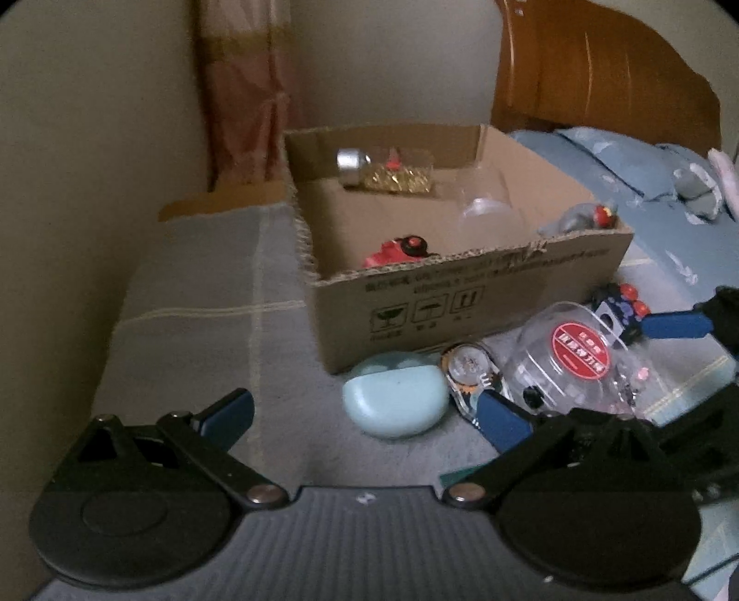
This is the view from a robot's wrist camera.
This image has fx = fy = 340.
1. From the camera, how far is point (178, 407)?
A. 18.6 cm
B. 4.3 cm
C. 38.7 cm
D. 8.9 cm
A
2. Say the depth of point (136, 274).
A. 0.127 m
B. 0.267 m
B
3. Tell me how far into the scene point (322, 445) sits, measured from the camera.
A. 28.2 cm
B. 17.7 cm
B
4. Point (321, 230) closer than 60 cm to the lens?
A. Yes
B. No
A
